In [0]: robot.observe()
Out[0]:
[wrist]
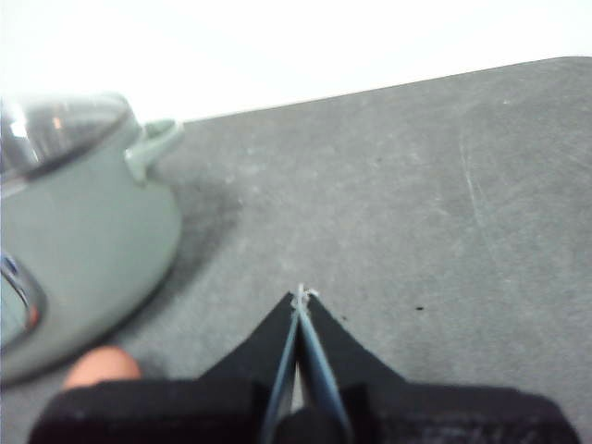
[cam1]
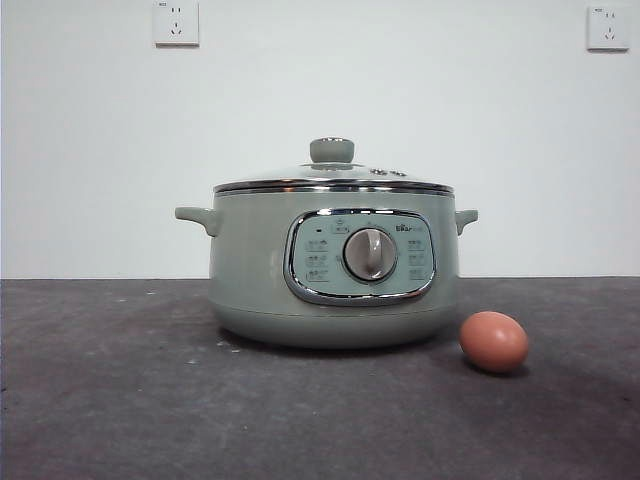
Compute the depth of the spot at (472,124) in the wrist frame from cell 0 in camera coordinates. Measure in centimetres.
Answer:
51.9 cm
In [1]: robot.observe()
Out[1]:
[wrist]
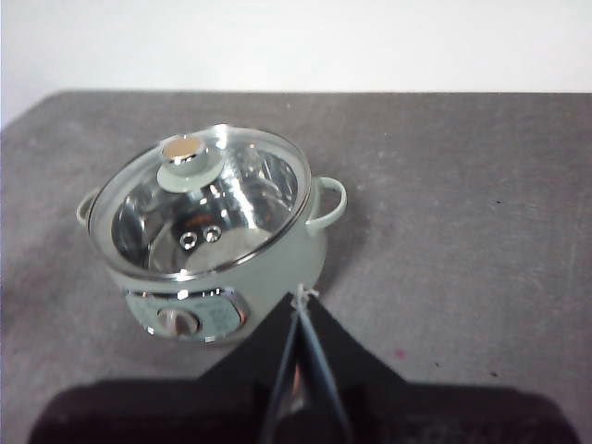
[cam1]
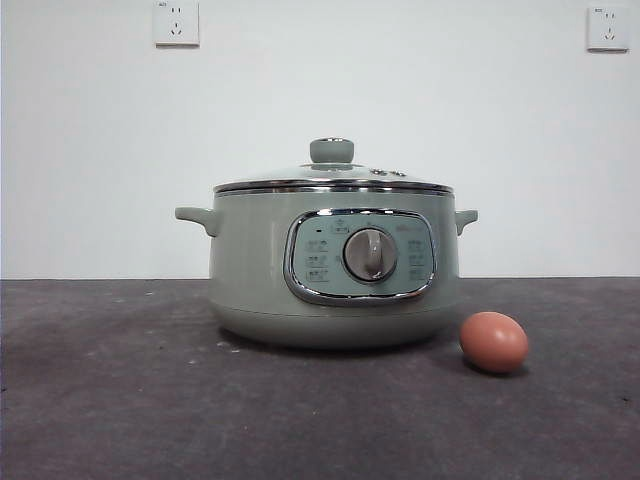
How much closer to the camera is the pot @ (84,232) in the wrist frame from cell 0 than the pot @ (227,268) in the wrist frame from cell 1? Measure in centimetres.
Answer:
9.5 cm
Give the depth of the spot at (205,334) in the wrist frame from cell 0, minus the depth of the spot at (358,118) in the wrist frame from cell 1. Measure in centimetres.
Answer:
-42.5 cm
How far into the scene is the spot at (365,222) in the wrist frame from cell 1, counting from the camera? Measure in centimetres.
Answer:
55.9 cm
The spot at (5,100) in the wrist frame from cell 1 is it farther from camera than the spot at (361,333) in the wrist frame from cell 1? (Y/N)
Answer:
Y
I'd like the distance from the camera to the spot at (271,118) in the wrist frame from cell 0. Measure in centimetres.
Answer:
68.1 cm
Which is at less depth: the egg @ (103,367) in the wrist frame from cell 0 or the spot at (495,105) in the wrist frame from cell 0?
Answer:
The egg @ (103,367) in the wrist frame from cell 0
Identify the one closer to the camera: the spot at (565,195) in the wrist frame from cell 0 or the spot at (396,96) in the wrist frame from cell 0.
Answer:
The spot at (565,195) in the wrist frame from cell 0
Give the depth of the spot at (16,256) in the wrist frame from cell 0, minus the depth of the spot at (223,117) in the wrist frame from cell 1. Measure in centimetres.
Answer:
-55.5 cm
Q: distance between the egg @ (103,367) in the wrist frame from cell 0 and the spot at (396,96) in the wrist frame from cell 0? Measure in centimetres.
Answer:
56.7 cm
